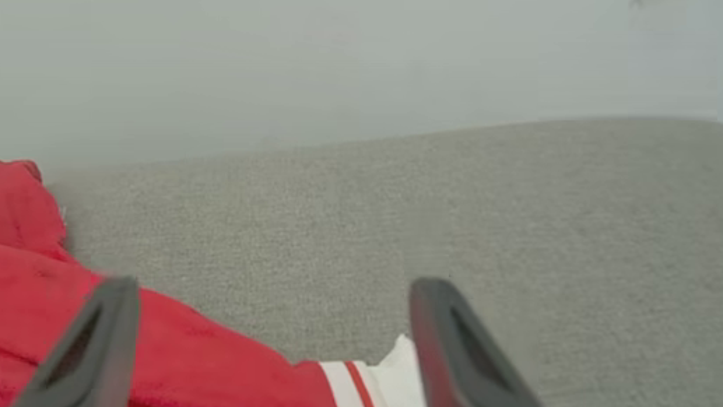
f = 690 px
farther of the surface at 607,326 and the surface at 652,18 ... the surface at 652,18
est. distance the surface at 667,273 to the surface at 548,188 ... 85 mm
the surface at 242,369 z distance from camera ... 248 mm
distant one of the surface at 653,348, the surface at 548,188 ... the surface at 548,188
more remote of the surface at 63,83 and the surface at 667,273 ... the surface at 63,83
